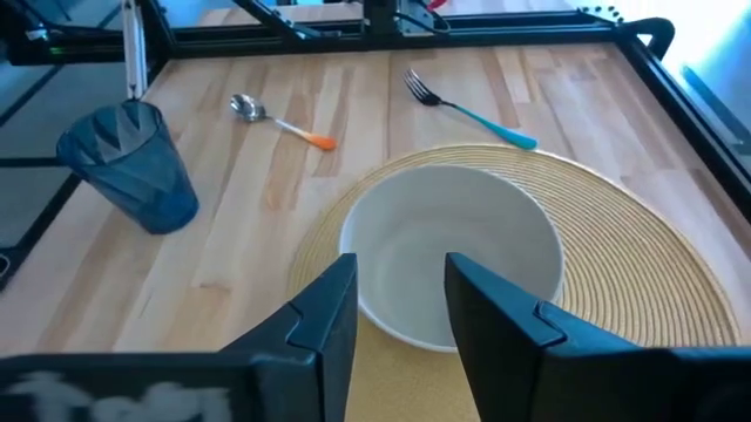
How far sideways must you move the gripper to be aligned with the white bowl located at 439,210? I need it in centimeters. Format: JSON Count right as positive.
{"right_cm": 5.2}
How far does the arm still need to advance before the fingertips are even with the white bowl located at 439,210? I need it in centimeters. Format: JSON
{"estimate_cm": 24.6}
